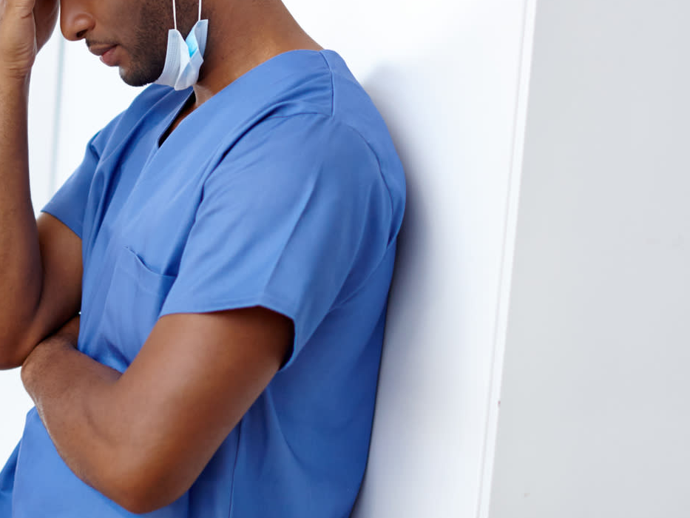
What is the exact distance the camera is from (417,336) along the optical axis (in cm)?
120

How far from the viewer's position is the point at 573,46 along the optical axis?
1.02m

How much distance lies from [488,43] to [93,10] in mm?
435

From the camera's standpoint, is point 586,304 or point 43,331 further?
point 43,331

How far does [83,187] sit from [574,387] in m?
0.70

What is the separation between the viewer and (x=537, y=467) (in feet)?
3.59

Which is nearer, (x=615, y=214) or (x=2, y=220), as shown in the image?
(x=615, y=214)

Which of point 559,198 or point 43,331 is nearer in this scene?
point 559,198

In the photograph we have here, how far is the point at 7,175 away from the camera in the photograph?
4.17ft

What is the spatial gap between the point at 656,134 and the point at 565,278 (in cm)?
17

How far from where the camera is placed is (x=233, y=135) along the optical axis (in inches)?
43.9

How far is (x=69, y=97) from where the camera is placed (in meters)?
2.08

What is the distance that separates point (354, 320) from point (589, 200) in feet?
0.96

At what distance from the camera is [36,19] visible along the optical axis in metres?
1.28

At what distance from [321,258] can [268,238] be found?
0.05 metres

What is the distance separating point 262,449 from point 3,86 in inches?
20.5

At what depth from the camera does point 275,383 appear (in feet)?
3.80

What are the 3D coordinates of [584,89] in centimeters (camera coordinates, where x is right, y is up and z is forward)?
(22, 16, 103)

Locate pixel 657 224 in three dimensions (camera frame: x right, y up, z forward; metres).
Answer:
(0.30, 0.03, 1.09)

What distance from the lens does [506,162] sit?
3.41 ft

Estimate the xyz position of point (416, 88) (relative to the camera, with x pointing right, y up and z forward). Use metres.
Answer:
(0.08, 0.19, 1.20)
